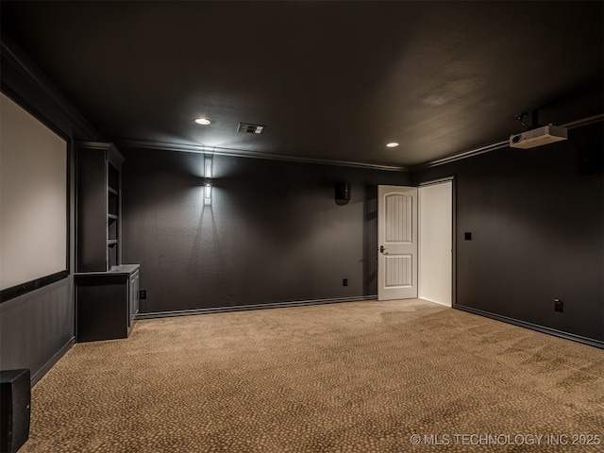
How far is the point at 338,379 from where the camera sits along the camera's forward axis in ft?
8.74

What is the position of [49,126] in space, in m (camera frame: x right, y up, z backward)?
(-2.23, 0.88, -2.83)

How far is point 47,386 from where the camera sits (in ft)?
8.34

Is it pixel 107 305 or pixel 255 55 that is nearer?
pixel 255 55

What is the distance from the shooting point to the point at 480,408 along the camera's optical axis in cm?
224

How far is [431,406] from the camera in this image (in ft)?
7.40

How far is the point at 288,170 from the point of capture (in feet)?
17.6

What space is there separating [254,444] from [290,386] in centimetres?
73

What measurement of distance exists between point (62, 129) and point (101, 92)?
657 millimetres

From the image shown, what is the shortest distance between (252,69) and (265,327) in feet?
9.94

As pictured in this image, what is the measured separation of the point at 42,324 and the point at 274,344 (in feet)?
6.95

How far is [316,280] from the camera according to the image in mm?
5473

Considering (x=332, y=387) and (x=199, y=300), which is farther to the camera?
(x=199, y=300)

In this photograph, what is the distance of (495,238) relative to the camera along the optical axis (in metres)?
4.57

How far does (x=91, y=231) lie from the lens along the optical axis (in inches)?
141

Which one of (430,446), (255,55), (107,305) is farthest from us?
(107,305)

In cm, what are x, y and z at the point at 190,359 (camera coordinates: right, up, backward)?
(-109, -129, -312)

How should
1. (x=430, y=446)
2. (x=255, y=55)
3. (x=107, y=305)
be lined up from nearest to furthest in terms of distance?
(x=430, y=446), (x=255, y=55), (x=107, y=305)

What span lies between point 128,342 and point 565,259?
5104mm

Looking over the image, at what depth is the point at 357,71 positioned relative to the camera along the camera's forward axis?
2486mm

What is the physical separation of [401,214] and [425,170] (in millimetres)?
932

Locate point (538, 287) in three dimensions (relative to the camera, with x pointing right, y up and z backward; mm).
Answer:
(2965, -763, -4016)

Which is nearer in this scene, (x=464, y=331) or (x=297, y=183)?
(x=464, y=331)
